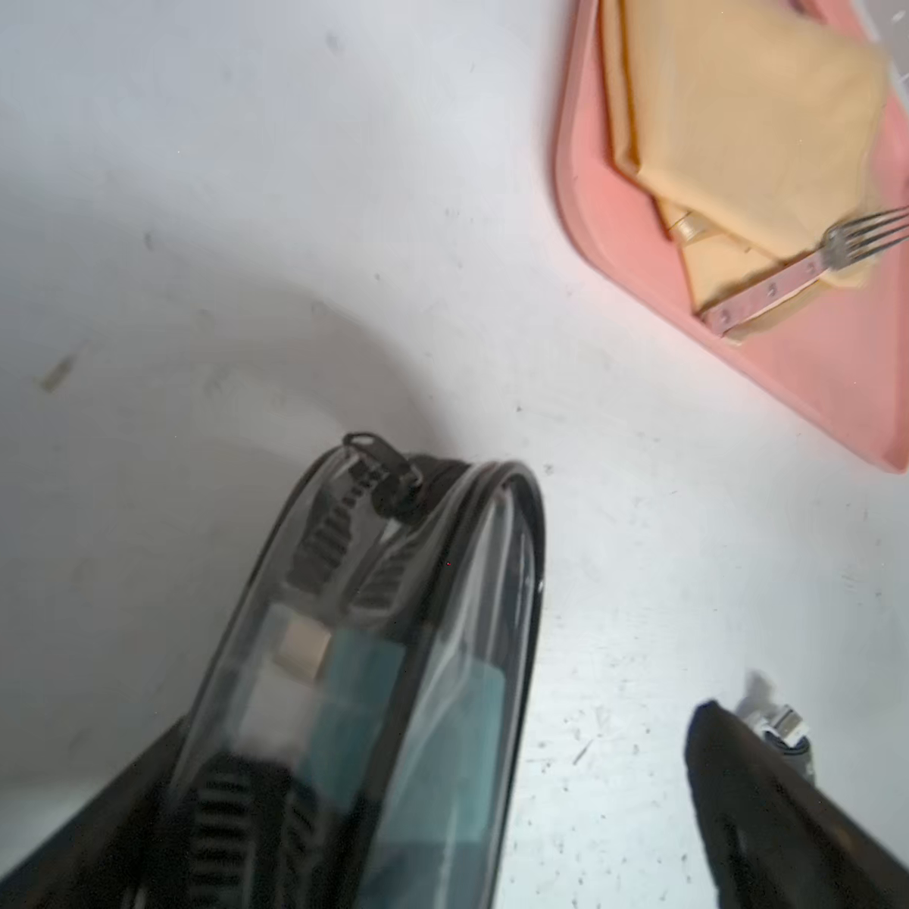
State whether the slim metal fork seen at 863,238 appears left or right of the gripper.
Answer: right
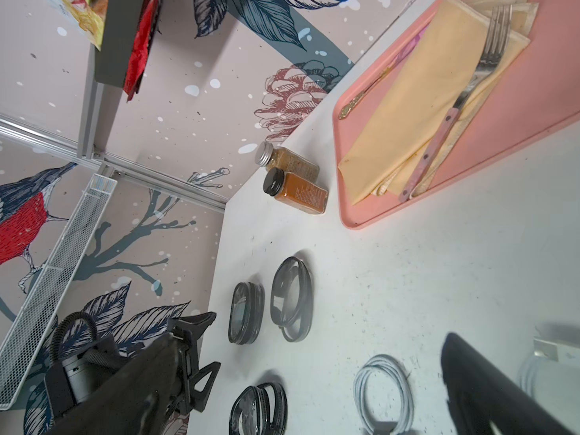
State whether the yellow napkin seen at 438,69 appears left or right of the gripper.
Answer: right
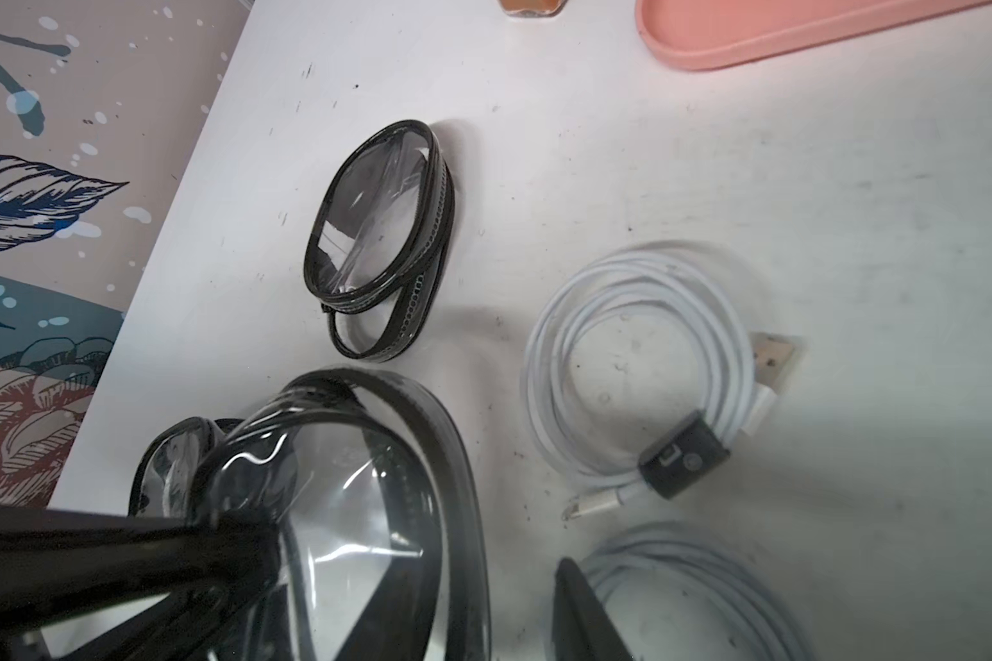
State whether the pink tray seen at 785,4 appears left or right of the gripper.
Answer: right
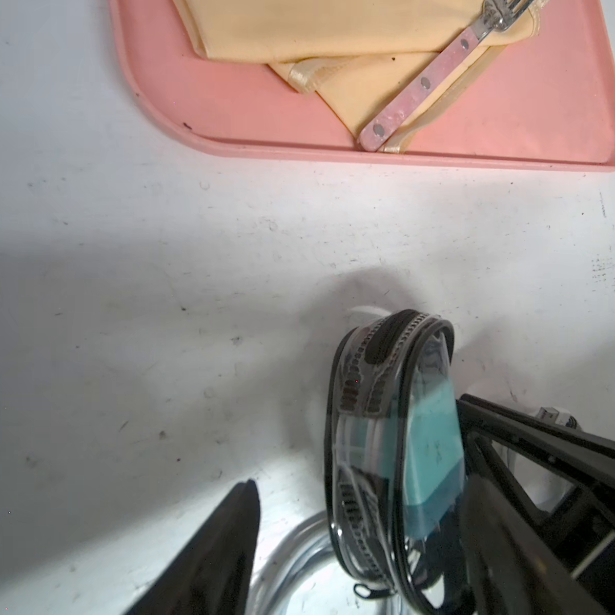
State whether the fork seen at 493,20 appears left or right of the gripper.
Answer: right
